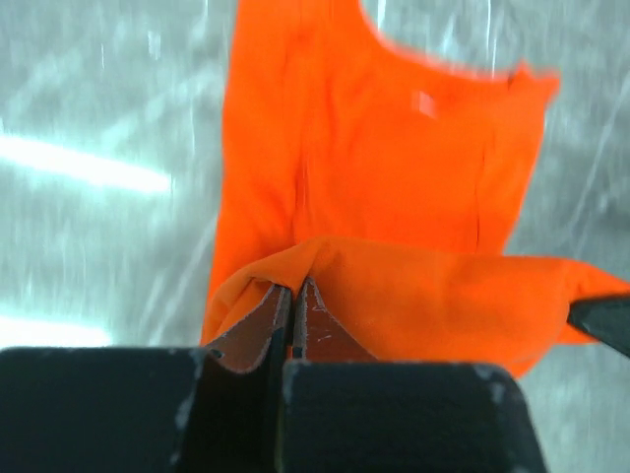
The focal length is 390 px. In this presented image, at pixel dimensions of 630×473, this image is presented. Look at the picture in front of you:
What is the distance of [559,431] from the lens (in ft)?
1.186

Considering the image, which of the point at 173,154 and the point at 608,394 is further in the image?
the point at 608,394

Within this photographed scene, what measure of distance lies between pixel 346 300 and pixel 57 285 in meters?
0.166

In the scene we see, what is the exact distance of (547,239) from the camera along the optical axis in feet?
1.136

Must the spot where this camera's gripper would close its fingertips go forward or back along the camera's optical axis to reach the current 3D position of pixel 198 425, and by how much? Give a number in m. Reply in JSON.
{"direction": "back", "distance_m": 0.113}

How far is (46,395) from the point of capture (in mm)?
31

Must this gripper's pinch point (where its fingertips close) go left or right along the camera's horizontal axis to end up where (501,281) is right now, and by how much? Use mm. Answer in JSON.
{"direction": "right", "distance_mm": 106}

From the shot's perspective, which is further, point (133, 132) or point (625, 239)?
point (625, 239)

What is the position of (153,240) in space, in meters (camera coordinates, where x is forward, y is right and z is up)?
(0.233, -0.098, -0.001)

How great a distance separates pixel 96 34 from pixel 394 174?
0.666ft

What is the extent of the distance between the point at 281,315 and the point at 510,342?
0.155 meters

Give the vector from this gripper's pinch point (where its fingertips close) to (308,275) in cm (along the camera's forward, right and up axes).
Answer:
(1.1, 0.4, 0.3)

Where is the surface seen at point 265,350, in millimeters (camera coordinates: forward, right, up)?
(78, -10, -23)

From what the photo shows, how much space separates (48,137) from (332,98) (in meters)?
0.171

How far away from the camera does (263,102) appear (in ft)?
0.804

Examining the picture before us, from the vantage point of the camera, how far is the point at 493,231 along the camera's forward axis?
0.304 meters

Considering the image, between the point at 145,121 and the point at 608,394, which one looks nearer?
the point at 145,121

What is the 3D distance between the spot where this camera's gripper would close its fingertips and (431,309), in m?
0.086

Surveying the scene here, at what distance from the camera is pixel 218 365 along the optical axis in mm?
41

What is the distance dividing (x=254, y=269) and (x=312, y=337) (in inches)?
2.57

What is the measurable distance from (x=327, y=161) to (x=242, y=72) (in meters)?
0.077

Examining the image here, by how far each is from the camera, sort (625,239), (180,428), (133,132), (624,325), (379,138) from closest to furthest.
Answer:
(180,428) → (624,325) → (133,132) → (379,138) → (625,239)

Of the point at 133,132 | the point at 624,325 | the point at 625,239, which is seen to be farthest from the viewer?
the point at 625,239

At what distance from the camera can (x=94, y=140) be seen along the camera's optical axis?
220 mm

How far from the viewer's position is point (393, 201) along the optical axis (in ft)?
0.902

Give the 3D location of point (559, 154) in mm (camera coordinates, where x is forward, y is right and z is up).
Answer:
(347, 224, 77)

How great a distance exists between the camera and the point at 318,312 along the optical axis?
0.104 m
